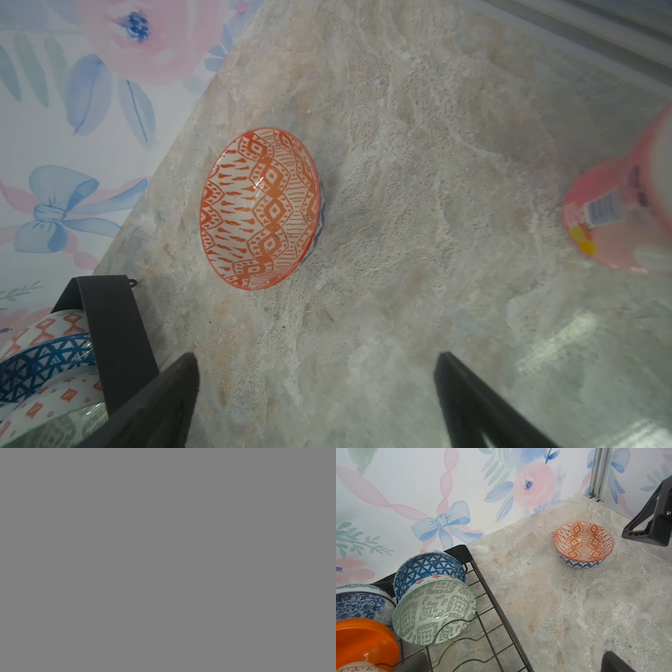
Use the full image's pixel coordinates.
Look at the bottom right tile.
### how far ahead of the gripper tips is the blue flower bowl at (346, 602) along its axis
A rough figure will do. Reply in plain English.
Projected onto the approach axis, the distance from the fingertips to the blue flower bowl at (346, 602) comes to 19 cm.

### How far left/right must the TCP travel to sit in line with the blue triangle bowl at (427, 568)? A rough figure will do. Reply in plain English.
Seen from the wrist camera, the blue triangle bowl at (427, 568) is offset from the fingertips by 15 cm left.

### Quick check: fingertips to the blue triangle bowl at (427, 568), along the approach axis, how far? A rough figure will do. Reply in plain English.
The along-axis distance from the fingertips to the blue triangle bowl at (427, 568) works out to 20 cm.

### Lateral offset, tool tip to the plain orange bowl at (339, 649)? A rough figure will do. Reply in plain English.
I need to move sideways to line up with the plain orange bowl at (339, 649), and the move is 25 cm left.

